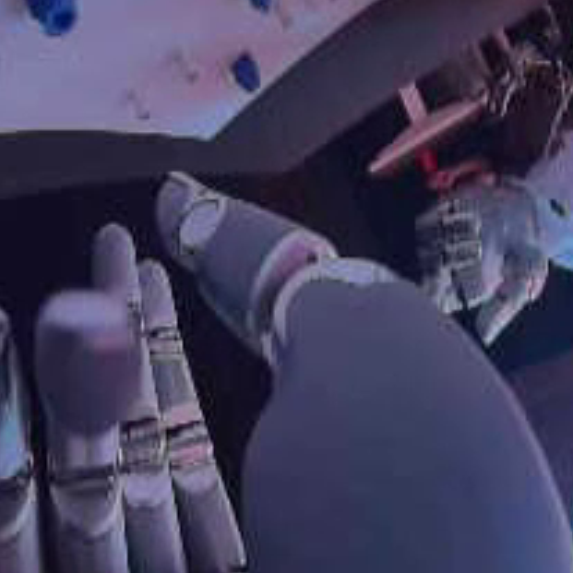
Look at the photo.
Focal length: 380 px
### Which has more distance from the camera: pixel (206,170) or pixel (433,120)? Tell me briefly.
pixel (433,120)

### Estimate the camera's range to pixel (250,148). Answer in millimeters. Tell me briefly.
It's roughly 535 mm from the lens.

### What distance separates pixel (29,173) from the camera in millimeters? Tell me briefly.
Maybe 256 mm.

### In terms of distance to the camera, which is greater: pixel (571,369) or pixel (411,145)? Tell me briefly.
That would be pixel (571,369).

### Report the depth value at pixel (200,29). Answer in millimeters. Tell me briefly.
About 229 mm.

